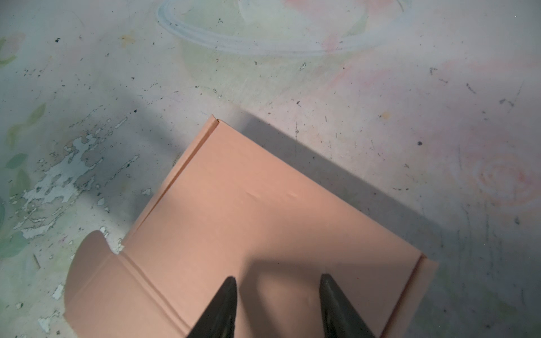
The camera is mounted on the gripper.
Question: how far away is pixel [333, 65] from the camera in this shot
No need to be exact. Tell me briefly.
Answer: 178 mm, roughly.

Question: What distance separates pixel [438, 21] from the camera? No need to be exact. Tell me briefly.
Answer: Pixel [438, 21] sits about 173 mm away.

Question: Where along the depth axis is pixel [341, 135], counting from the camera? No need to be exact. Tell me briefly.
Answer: The depth is 161 mm.

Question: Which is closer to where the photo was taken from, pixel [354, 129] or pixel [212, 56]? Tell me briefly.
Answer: Pixel [354, 129] is in front.

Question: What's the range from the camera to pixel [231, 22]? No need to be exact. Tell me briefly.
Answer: 210 mm or so.

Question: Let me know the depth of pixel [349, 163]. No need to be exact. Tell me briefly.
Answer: The camera is 155 mm from pixel [349, 163].

